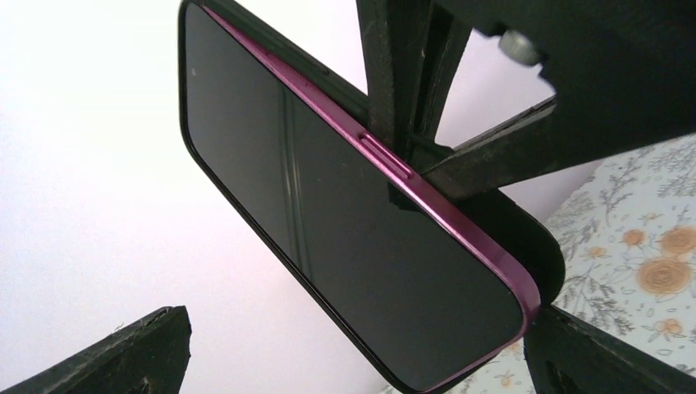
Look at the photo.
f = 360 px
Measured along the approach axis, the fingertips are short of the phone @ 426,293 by 0.5 cm.
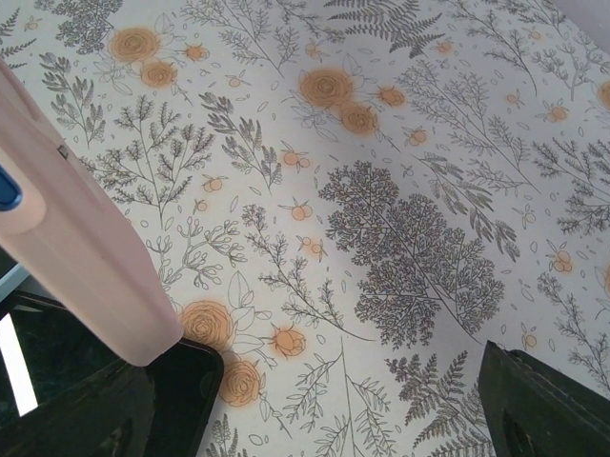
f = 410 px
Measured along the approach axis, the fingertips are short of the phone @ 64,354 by 11.4 cm.
